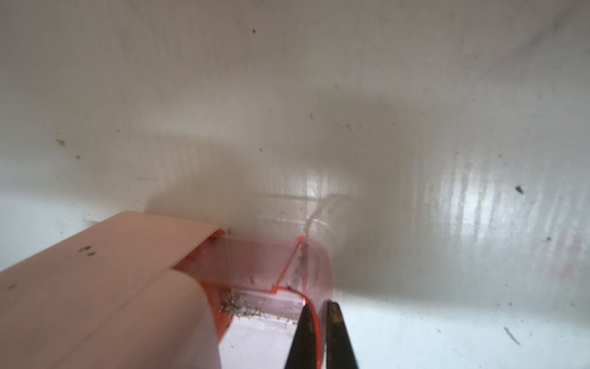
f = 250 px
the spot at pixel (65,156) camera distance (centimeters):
12.4
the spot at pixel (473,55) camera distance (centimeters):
6.5
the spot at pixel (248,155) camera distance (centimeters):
9.7
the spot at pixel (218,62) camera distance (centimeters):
8.9
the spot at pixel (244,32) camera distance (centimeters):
8.3
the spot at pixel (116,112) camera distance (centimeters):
10.8
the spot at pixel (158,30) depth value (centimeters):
9.2
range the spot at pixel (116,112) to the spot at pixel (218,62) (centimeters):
5.1
